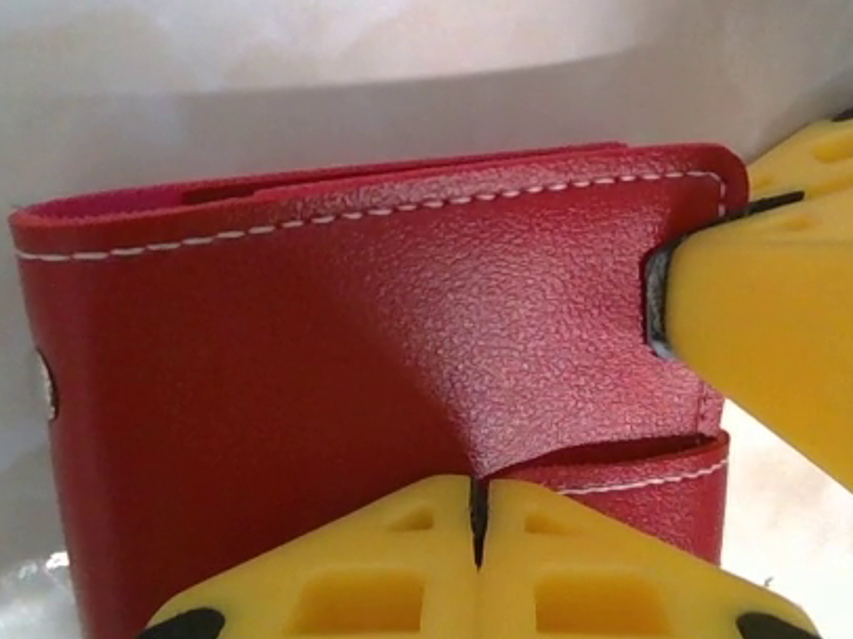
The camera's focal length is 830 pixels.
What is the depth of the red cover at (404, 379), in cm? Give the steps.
Physical size ≈ 6.3 cm
Edges: (53, 441), (641, 338)
Size in the image = sqrt((641 - 53)^2 + (441 - 338)^2) = 597 px
Distance from the camera = focal length * physical size / size in the image = 830 * 6.3 / 597 = 8.8 cm
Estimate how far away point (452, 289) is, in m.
0.087
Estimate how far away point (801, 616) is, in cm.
6.3
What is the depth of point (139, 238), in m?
0.073
